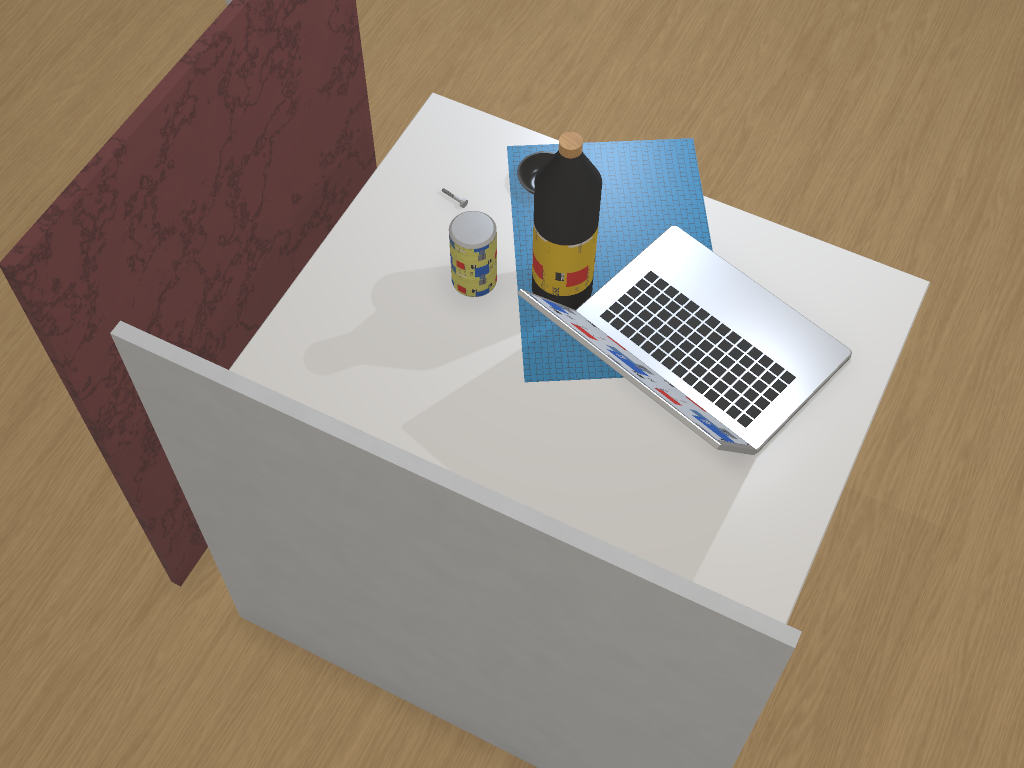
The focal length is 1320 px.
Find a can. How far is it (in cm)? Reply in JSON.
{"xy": [473, 253], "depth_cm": 180.6}
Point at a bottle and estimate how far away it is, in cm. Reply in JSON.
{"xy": [566, 224], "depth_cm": 171.5}
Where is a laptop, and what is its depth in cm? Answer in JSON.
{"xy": [703, 342], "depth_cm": 184.3}
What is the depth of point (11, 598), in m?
2.299
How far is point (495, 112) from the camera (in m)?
2.903
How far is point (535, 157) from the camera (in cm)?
201.0
